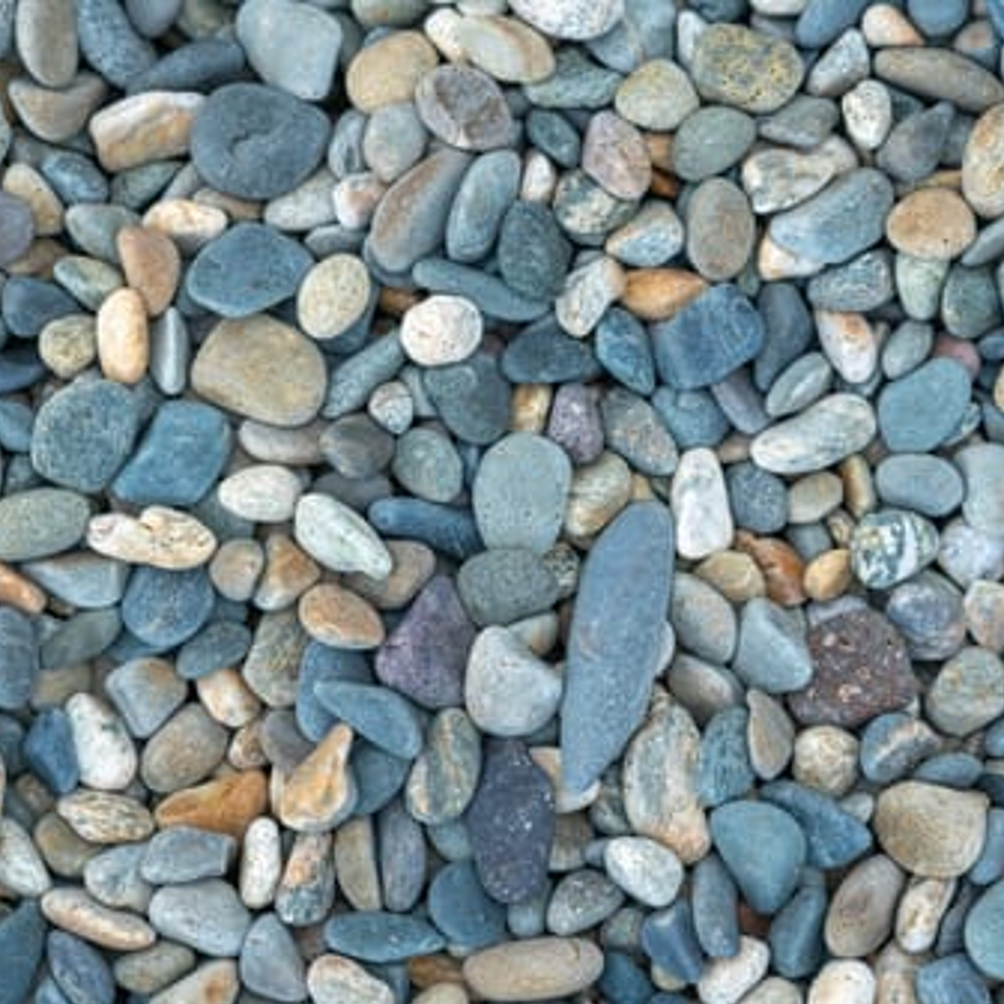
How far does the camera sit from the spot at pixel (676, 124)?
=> 0.678 m.
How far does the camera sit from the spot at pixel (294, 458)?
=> 0.671 m.
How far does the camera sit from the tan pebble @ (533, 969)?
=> 0.647 m.
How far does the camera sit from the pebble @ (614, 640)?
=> 0.656 m.
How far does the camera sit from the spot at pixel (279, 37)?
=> 0.684 m.
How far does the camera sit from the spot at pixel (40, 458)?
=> 0.665 m.
